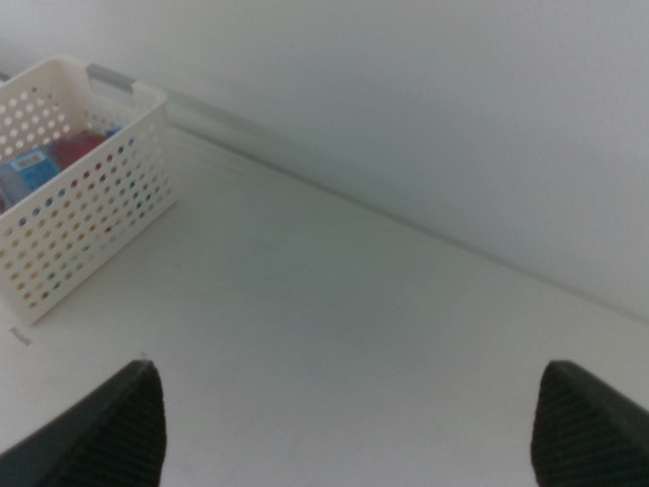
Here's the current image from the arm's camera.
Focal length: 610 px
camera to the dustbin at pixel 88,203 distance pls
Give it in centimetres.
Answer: 61.1 centimetres
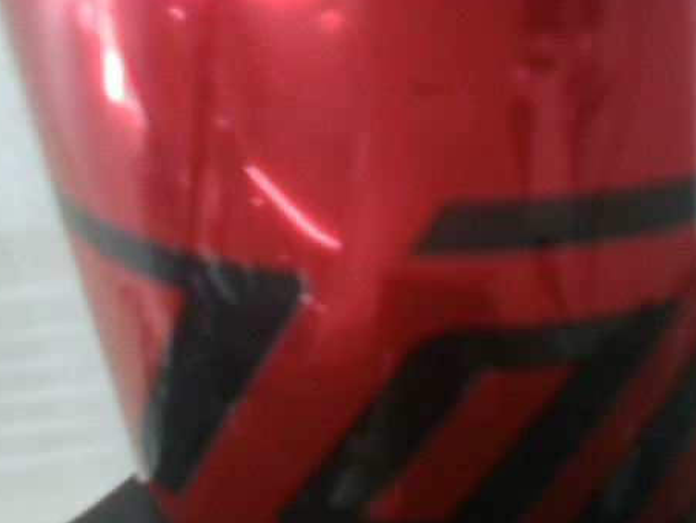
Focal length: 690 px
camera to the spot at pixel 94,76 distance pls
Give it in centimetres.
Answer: 32.0 centimetres
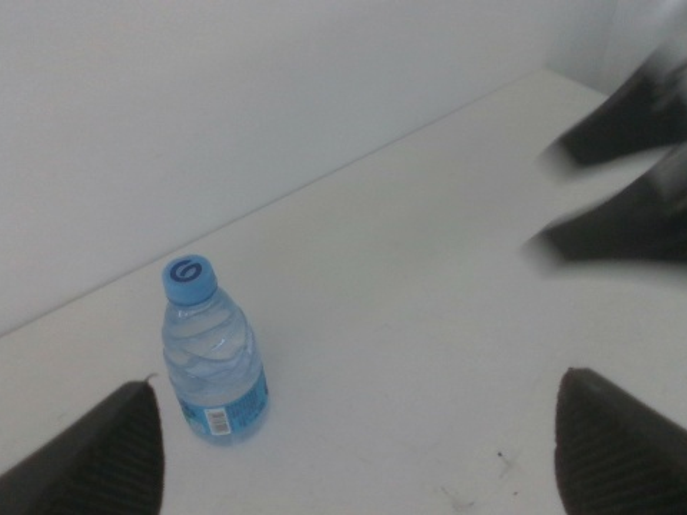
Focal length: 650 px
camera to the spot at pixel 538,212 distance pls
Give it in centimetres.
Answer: 67.7 centimetres
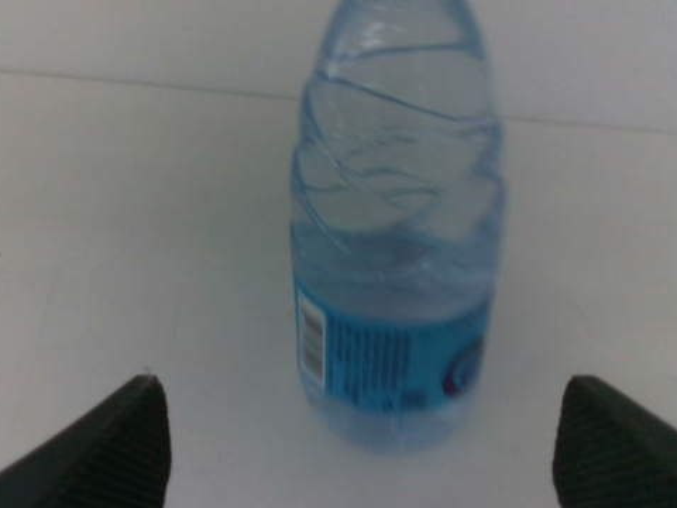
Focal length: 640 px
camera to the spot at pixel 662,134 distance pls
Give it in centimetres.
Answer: 43.5 centimetres
